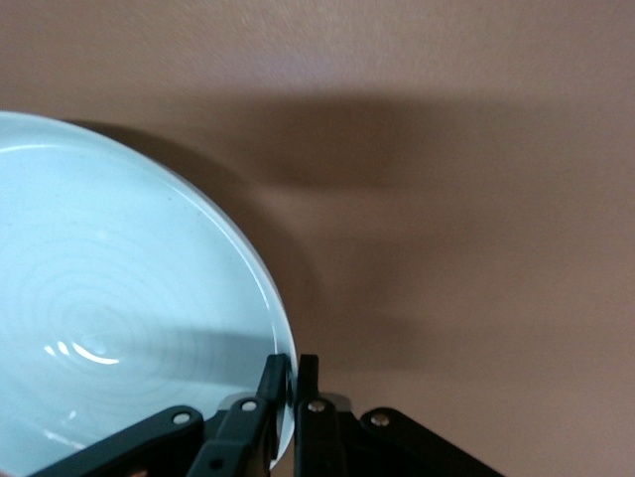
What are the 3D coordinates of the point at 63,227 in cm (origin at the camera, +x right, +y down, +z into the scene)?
(-10.1, -0.5, 15.0)

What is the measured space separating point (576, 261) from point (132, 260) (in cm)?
18.1

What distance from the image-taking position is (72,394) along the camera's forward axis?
0.175 metres

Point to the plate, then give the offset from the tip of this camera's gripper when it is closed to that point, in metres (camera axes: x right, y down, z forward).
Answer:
(109, 318), offset (-0.080, -0.026, 0.001)

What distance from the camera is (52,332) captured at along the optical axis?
0.167m

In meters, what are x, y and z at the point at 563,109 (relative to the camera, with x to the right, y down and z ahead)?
(0.085, -0.046, 0.133)

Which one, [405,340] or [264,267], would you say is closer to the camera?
[264,267]

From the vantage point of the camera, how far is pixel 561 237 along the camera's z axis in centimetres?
15.2

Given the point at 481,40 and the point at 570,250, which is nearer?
the point at 481,40

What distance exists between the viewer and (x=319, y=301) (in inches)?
6.57

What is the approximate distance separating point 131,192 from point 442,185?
4.59 inches

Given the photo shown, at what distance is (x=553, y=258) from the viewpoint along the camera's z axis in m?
0.156

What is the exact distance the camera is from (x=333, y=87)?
0.132 metres

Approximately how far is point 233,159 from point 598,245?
0.148 meters

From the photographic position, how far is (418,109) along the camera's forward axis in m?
0.135

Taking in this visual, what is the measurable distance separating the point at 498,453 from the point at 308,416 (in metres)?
0.145

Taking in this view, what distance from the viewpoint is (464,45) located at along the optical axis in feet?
0.414
